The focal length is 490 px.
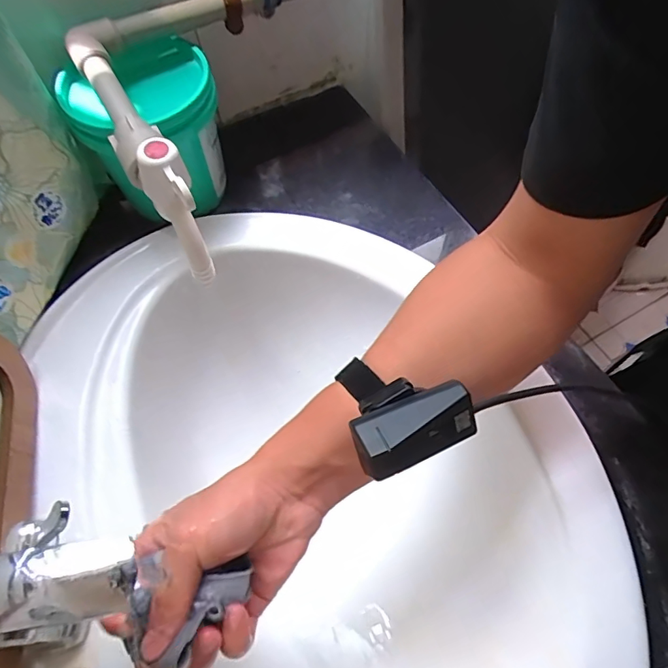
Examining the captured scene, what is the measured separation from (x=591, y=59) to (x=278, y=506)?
0.286 m

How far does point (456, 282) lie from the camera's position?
1.045 ft

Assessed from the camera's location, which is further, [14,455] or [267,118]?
[267,118]

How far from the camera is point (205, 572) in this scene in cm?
26.6

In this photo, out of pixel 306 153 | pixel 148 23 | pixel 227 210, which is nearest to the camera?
pixel 148 23

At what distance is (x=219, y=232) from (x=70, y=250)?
0.137m

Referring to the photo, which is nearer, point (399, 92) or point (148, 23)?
point (148, 23)

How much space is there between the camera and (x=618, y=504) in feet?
1.182

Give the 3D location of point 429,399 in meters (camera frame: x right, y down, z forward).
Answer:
(0.054, 0.037, 0.275)

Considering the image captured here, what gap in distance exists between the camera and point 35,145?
1.292ft

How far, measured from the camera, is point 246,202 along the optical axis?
50.6 centimetres

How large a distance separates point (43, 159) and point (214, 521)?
1.084 ft

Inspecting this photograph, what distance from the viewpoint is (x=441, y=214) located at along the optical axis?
49.9 cm

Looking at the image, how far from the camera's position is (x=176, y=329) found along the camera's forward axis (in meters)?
0.462

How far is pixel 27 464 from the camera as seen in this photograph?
1.204 ft

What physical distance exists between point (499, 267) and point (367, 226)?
0.217 m

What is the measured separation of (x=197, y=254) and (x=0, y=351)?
0.586 feet

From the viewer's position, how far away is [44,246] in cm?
42.2

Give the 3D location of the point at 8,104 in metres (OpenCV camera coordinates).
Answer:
(-0.245, -0.173, 0.367)

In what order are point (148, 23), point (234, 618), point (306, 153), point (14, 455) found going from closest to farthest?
point (234, 618)
point (14, 455)
point (148, 23)
point (306, 153)

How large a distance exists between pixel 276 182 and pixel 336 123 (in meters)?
0.167

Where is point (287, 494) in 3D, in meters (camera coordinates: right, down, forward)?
(-0.028, 0.096, 0.291)

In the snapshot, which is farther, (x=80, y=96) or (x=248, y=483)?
(x=80, y=96)
